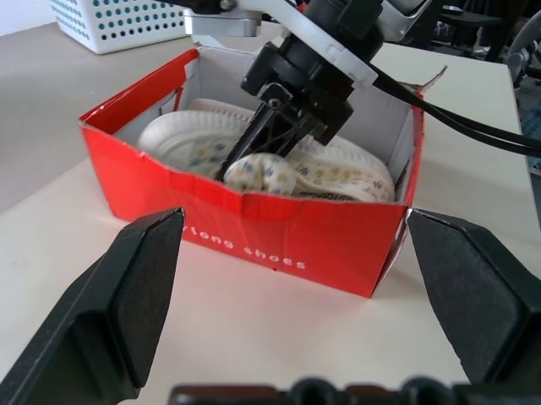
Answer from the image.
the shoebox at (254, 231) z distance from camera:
18 centimetres
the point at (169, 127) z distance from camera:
22 centimetres
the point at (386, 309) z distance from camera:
18 centimetres
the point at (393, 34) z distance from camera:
16 centimetres
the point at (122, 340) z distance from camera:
6 centimetres
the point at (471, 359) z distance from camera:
7 centimetres
